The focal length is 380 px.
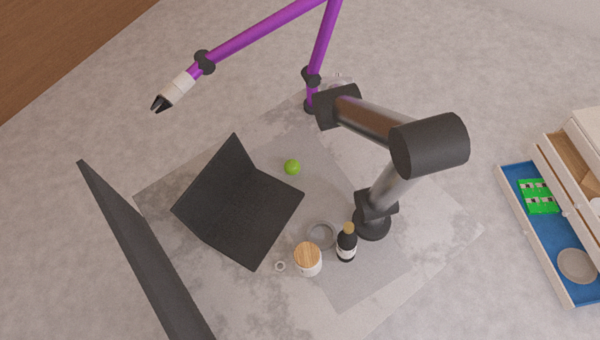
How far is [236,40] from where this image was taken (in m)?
1.204

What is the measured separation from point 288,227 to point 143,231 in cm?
50.4

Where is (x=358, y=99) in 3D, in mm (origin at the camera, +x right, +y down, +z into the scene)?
(131, -157, 851)

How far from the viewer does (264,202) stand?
132.3 cm

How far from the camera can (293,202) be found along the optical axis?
131.6 centimetres

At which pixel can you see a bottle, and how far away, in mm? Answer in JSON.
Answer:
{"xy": [347, 243], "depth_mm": 1077}

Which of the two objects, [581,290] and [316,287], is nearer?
[316,287]

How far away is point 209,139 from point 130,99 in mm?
718

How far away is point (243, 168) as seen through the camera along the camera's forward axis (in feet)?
4.384

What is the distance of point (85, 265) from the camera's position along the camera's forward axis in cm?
208.8

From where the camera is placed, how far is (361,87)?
8.536ft

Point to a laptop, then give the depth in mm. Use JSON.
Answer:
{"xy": [237, 205], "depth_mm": 1325}

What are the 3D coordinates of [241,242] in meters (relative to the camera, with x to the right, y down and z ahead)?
(-0.192, 0.239, 1.255)

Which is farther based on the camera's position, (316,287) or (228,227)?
(228,227)

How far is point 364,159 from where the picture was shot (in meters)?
1.400

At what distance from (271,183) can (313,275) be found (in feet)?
1.181

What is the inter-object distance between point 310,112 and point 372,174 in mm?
356

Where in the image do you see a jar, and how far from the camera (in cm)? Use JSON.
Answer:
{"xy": [307, 258], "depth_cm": 112.0}

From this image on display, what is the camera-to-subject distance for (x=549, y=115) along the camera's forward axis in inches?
93.64

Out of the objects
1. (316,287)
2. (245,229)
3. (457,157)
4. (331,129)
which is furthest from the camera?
(331,129)
